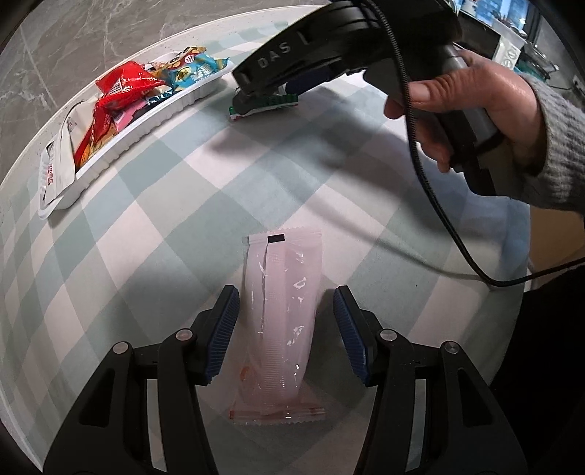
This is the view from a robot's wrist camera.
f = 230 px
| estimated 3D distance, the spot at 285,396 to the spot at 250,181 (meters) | 0.154 |
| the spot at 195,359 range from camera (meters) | 0.065 |
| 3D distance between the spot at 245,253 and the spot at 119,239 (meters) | 0.116 |
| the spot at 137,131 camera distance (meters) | 0.192 |
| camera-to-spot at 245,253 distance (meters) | 0.152 |
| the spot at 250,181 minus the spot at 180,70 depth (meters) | -0.031 |
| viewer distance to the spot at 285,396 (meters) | 0.089 |
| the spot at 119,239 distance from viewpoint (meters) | 0.156 |
